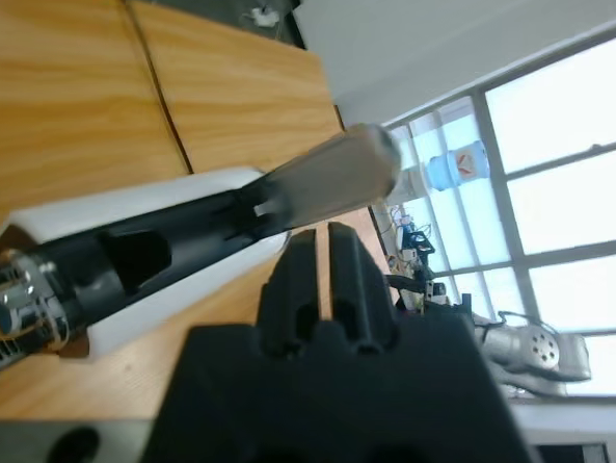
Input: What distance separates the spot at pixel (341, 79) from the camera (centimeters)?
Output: 232.1 centimeters
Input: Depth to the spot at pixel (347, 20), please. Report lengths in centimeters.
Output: 220.7 centimeters
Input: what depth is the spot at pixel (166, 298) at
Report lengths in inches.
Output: 8.0 inches
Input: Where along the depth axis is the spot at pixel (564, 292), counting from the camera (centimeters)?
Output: 213.5 centimeters
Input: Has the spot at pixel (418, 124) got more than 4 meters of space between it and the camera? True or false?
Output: false
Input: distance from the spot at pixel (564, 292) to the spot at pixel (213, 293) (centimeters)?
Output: 261.5 centimeters
